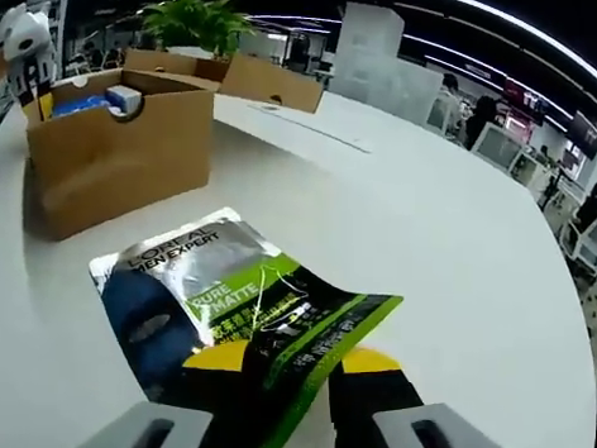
Prompt: what depth is the point at (264, 200) at
In millimeters, please.
Response: 241

Prompt: is the point at (410, 275) nearer to camera compared to the point at (91, 367)
Yes or no?
Response: No

Prompt: dist the point at (235, 23) to the point at (114, 266)? In millimeters, please.
Response: 852

Prompt: Who's farther from the camera here, the point at (114, 266) or the point at (235, 23)?
Response: point at (235, 23)

Prompt: What's the spatial distance between the point at (63, 180) and the point at (410, 275)? In millimeters, please.
Response: 265

Prompt: Check: the point at (63, 180) nearer than 74 mm to camera? Yes or no?
Response: No

Prompt: Given 100 mm, is the point at (387, 291) nearer the camera than that? Yes or no?
Response: No

